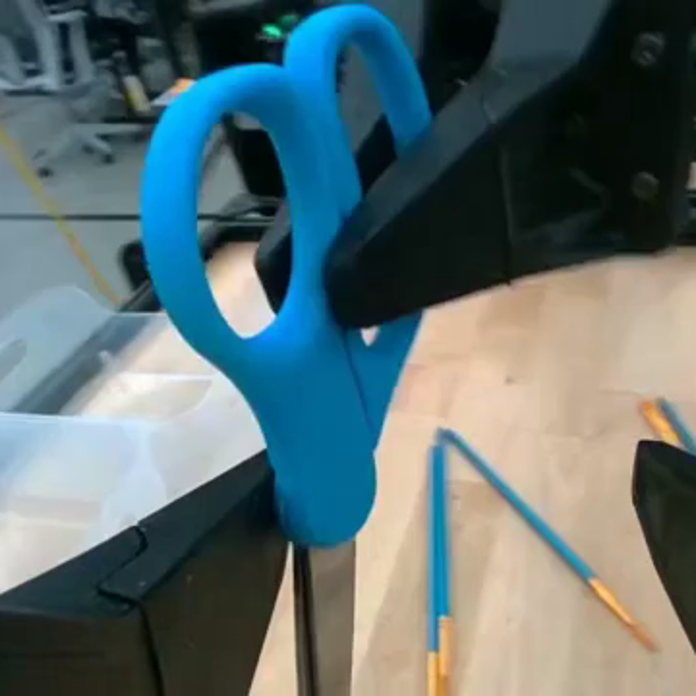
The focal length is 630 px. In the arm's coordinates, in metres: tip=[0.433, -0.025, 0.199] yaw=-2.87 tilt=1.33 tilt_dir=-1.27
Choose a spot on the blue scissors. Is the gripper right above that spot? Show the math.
Blue scissors: pixel (287, 290)
Where the gripper would land: below the picture
Error right in the picture ~ -0.023 m
Error up in the picture ~ 0.000 m
Picture right, in the arm's axes = (cos(yaw), sin(yaw)) = (cos(-2.87), sin(-2.87)) = (-0.963, -0.268)
Picture up, in the arm's axes = (-sin(yaw), cos(yaw)) = (0.268, -0.963)
Move = error right * picture right + error up * picture up = -0.023 * (-0.963, -0.268) + 0.000 * (0.268, -0.963) = (0.022, 0.006) m
Goal = tip + move = (0.433, -0.025) + (0.022, 0.006) = (0.455, -0.019) m
Length of the move = sqrt(0.022**2 + 0.006**2) = 0.023 m
Lined up (within 0.02 m)? 0.023 >= 0.02, so no
